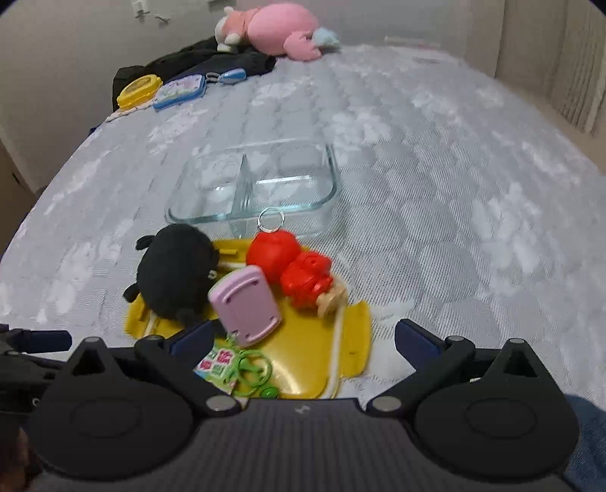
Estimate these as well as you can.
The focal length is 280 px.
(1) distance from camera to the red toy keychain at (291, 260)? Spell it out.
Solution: Nine inches.
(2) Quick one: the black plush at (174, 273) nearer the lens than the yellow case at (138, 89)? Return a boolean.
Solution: True
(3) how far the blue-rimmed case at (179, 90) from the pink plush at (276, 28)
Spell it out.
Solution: Sixteen inches.
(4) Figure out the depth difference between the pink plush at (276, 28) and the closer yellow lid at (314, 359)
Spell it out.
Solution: Twenty inches.
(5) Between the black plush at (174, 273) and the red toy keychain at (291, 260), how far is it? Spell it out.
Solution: Four inches.
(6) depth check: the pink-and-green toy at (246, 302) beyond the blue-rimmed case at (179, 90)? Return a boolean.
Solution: False
